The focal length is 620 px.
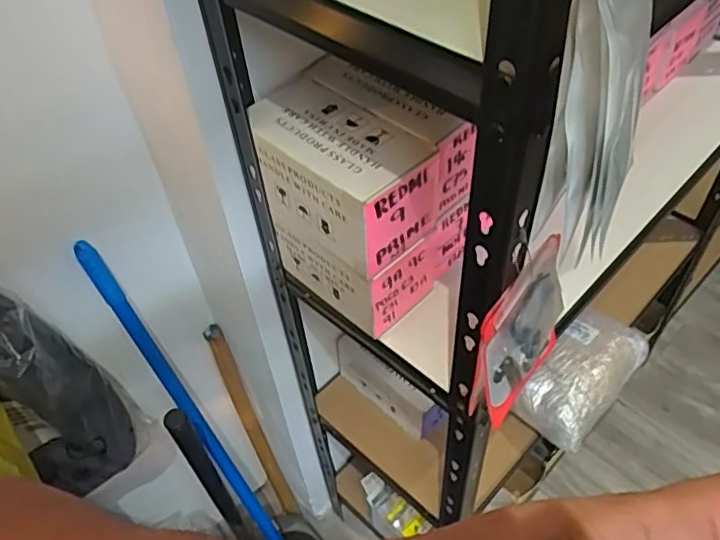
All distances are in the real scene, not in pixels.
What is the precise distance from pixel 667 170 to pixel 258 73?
19.93 inches

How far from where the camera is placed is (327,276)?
627mm

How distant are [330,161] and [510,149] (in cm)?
20.8

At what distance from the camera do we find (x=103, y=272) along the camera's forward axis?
74.3 centimetres

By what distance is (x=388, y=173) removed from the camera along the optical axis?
0.515 metres

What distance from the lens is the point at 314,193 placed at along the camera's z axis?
0.545 metres

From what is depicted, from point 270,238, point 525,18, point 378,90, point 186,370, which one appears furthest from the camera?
point 186,370

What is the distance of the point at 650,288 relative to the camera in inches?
43.69

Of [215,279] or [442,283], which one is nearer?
[442,283]

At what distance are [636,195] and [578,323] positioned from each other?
26.6 centimetres

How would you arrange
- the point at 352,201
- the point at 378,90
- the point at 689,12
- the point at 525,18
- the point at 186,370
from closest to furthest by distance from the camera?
the point at 525,18 < the point at 352,201 < the point at 378,90 < the point at 689,12 < the point at 186,370

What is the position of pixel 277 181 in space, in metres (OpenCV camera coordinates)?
(-0.077, -0.083, 0.581)

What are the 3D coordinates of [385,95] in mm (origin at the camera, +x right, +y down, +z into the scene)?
(25, -169, 604)

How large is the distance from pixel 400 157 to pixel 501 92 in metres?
0.200

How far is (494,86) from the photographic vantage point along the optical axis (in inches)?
13.10

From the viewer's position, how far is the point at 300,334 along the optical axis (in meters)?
0.815

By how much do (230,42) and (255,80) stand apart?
63 mm

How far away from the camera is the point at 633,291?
1.086 metres

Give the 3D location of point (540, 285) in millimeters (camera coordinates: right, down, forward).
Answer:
(133, 11, 459)

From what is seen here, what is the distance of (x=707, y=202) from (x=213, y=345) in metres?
0.905

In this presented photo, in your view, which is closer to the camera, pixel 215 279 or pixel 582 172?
pixel 582 172

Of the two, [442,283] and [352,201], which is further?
[442,283]

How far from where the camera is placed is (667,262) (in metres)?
1.136
